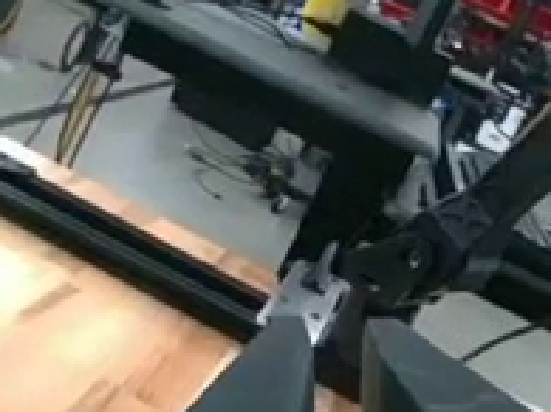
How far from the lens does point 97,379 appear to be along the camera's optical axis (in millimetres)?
596

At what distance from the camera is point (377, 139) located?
3.737 feet

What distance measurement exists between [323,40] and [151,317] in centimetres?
95.2

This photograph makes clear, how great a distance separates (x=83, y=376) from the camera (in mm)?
587

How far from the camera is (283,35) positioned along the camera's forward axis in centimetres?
151.0

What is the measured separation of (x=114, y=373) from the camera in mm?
609

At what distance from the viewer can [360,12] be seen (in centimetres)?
150.1

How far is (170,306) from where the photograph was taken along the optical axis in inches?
29.46

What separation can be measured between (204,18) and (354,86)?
246mm

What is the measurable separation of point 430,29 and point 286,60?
25.8cm

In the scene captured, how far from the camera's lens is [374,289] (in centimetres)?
69.5

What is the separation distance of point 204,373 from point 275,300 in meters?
0.143

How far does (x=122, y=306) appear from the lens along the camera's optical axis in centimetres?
70.7

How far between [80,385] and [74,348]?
0.044m

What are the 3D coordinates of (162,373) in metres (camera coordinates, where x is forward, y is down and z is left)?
(0.637, 0.115, 0.078)

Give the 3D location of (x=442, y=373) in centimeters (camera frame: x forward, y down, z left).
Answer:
(8.9, 1.6, -1.6)

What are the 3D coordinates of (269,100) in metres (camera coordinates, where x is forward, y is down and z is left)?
(1.174, -0.136, 0.008)
